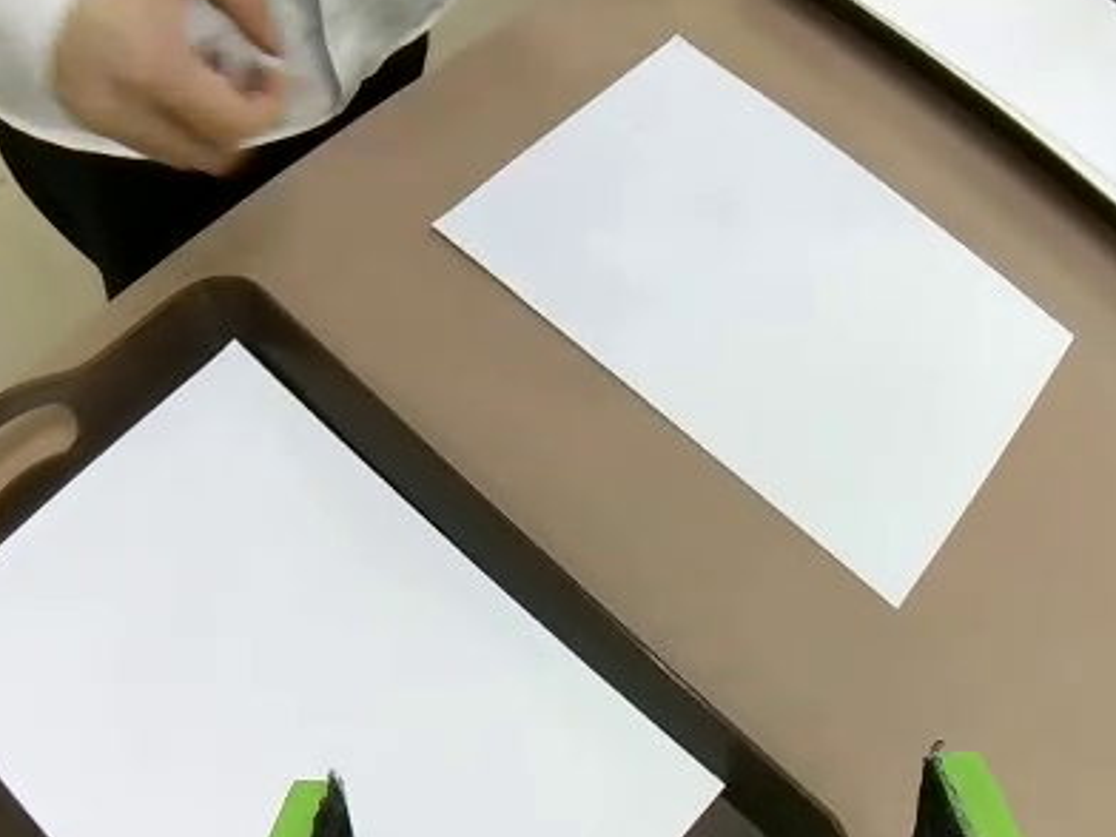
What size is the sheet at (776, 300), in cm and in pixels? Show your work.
Actual span ≈ 29.2 cm
Edges: (564, 125), (986, 473)
Span in the image = √((986 - 564)² + (473 - 125)²) = 547 px
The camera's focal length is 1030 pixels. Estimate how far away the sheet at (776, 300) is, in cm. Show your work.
Distance = focal length · actual span / span in the image = 1030 · 29.2 / 547 = 55.0 cm
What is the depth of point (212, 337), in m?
0.45
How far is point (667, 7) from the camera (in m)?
0.60
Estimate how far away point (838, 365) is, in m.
0.51
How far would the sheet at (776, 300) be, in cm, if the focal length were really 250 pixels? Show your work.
Distance = focal length · actual span / span in the image = 250 · 29.2 / 547 = 13.3 cm
